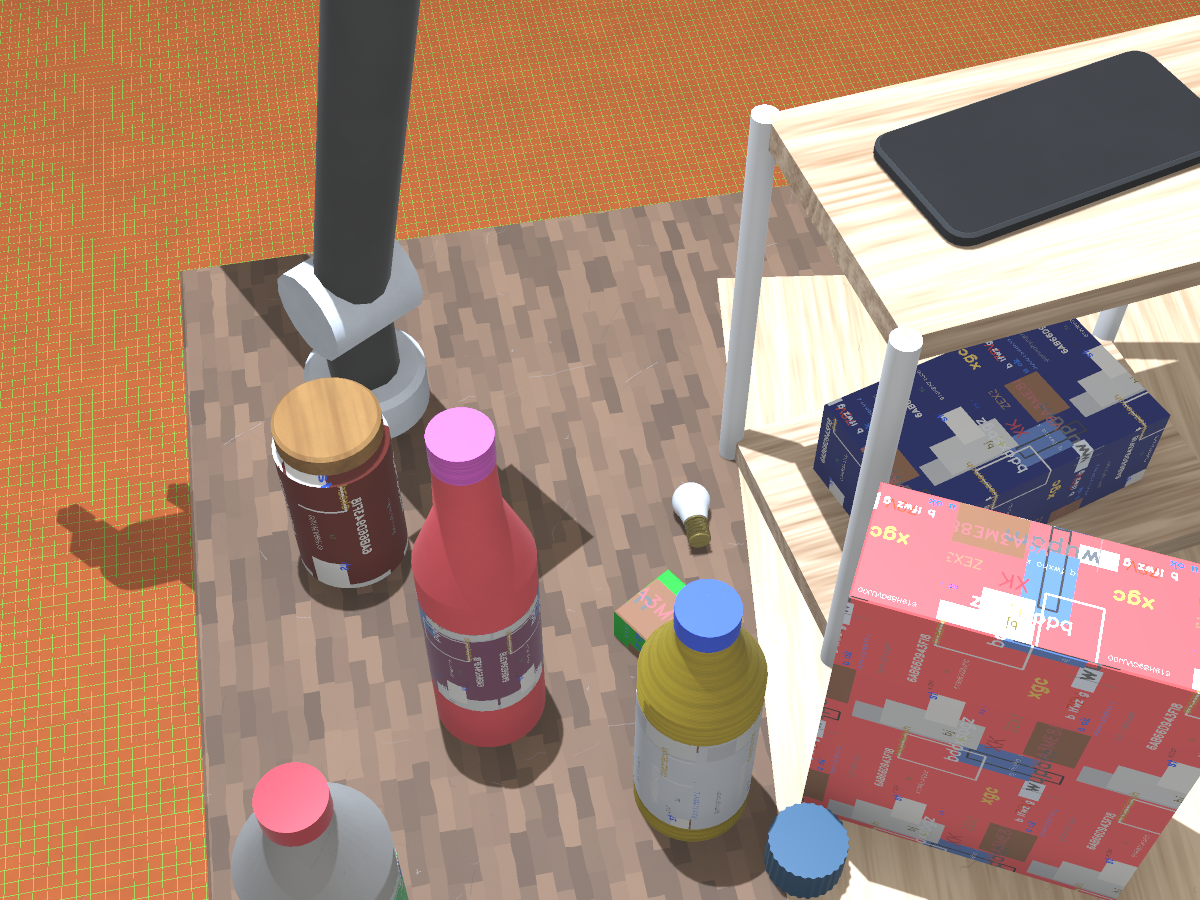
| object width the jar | 61mm. |
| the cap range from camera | 758mm. |
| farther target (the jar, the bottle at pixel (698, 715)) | The jar. |
